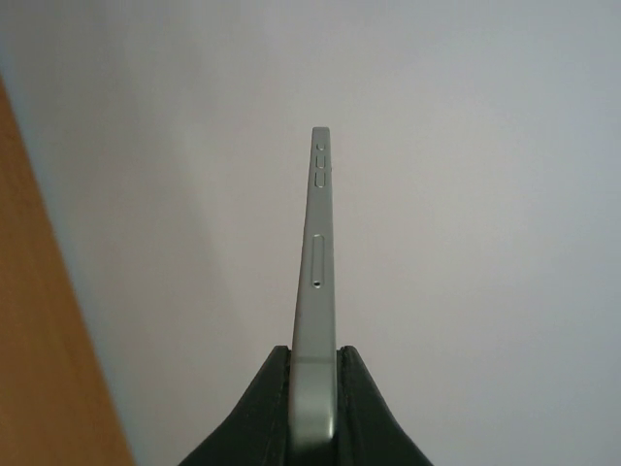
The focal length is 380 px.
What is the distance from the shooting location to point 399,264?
20.20 inches

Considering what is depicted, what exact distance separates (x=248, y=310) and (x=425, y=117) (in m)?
0.36

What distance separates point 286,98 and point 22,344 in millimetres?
464

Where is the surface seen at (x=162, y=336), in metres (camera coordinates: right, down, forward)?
(-0.222, 0.158, 0.568)

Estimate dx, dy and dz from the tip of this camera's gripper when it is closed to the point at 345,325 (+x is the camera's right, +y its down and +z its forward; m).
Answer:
(0.048, 0.099, 0.434)

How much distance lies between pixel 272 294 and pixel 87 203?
0.32m

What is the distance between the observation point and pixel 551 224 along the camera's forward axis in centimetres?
48.3

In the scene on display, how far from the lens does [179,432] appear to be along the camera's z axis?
1.882ft

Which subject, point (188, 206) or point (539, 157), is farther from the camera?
point (188, 206)

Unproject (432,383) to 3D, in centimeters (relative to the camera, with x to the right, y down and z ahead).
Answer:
(16.7, 20.9, 51.7)

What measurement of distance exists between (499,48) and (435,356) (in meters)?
0.41

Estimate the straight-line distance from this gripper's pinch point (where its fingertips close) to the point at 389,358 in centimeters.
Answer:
46.4

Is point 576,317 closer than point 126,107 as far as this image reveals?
Yes

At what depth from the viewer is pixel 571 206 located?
47.9cm

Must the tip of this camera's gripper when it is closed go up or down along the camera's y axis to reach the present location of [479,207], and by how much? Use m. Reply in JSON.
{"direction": "up", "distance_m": 0.064}

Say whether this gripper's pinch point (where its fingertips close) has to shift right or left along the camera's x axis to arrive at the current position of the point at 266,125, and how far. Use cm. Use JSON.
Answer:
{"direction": "left", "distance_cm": 6.2}

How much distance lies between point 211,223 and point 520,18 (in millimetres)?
489

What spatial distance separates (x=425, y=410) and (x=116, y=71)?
25.86 inches

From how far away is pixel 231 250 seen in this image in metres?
0.55

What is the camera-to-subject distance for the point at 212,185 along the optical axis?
1.782 ft

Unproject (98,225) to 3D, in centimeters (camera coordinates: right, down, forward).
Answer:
(-32.1, -0.8, 57.2)

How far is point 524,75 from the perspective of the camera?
0.48 metres

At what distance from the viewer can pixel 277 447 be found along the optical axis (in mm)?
66

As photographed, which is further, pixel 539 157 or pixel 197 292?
pixel 197 292

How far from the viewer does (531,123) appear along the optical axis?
1.576 ft
